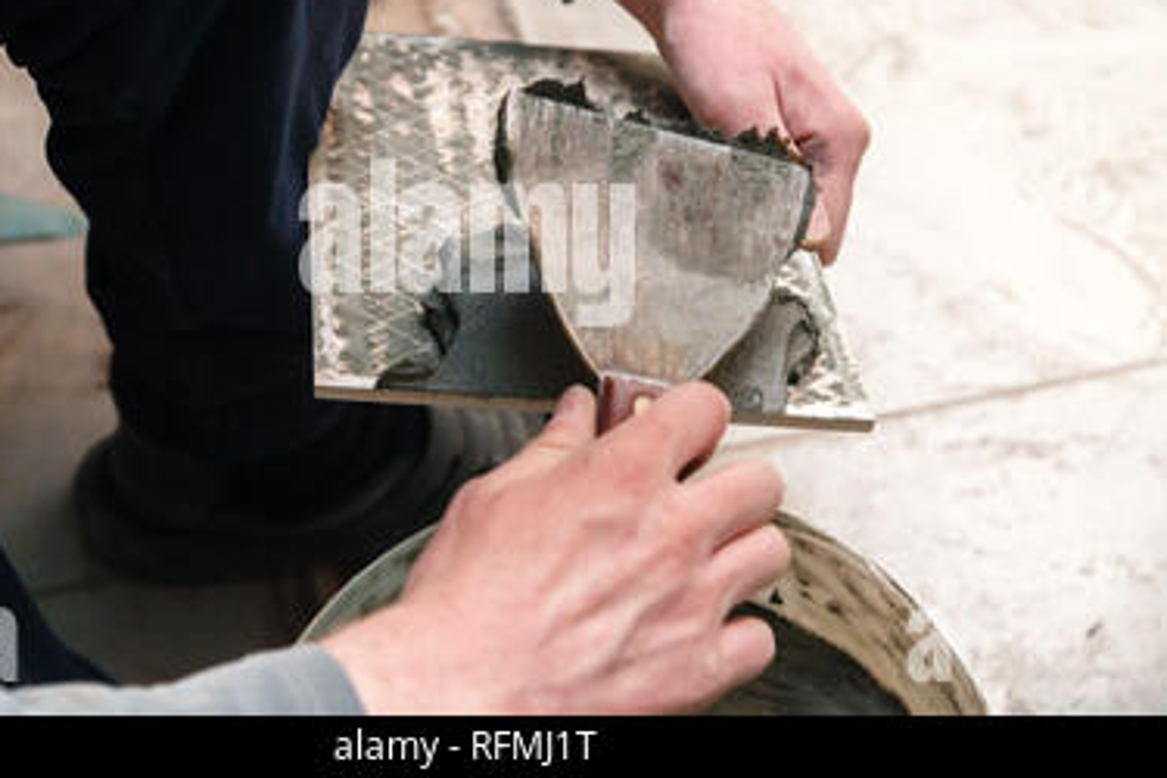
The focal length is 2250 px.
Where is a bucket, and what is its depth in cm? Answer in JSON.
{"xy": [807, 620], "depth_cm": 87.9}
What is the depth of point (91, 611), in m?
1.078
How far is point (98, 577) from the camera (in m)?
1.094
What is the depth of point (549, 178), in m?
0.809
